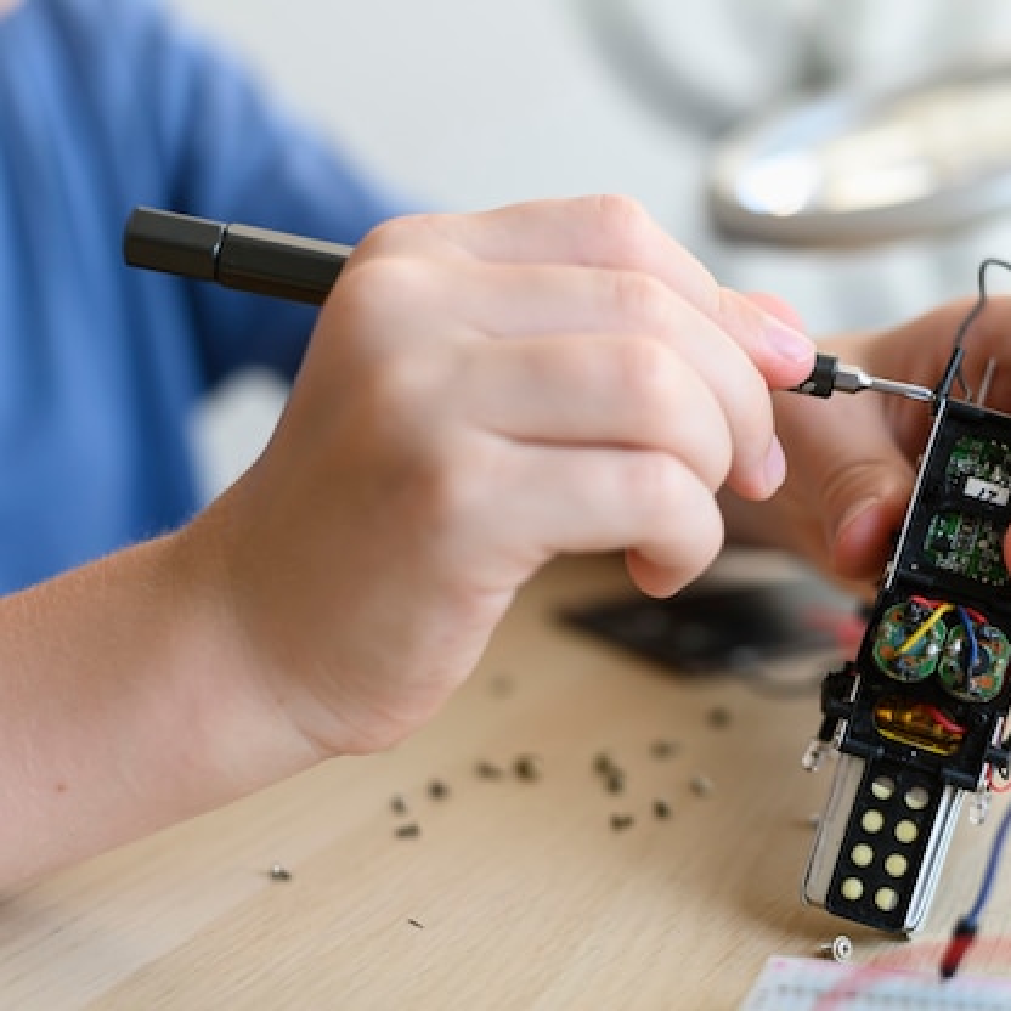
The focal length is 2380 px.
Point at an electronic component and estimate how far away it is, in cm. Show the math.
Location: (929, 674)
Edges: (861, 922), (997, 416)
Apparent span = √((997 − 861)² + (922 − 416)²) = 524 px
Real span ≈ 10.8 cm
Depth = focal length × real span / apparent span = 2380 × 10.8 / 524 = 49.1 cm
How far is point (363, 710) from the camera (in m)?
0.466
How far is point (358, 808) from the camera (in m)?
0.548
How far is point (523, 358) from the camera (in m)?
0.438
